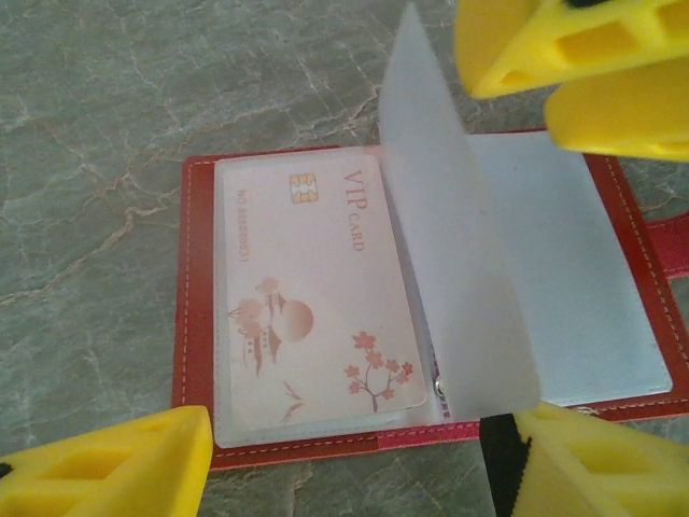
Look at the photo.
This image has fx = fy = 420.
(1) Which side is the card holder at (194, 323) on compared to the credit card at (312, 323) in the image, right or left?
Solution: left
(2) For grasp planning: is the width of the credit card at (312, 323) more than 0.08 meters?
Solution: no
